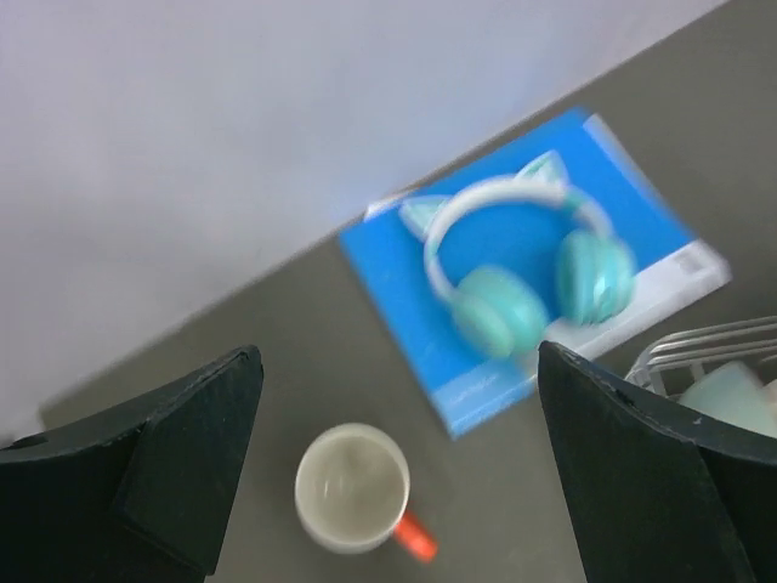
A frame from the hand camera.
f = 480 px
[request] If you had to nudge the blue book out of the gripper's reach, which direction, left or right, in the camera frame would you nudge it?
a: right
b: left
[reply] a
[request] Does the cup miss out on being the more distant of it and the blue book from the lens?
a: yes
b: no
[reply] a
[request] To hide the blue book, which half of the photo should you cover, the right or left?
a: right
b: left
[reply] a
[request] In a camera frame with z pointing forward, is the z-offset from the blue book to the cup negative or positive?
a: negative
b: positive
[reply] a
[request] To drag a selection box from the center of the handle to the center of the blue book in top-origin pixel coordinates, would the y displacement be negative or positive?
a: negative
b: positive
[reply] a
[request] Turn the image upside down: which of the cup or the blue book would now appear lower?
a: the blue book
b: the cup
[reply] a
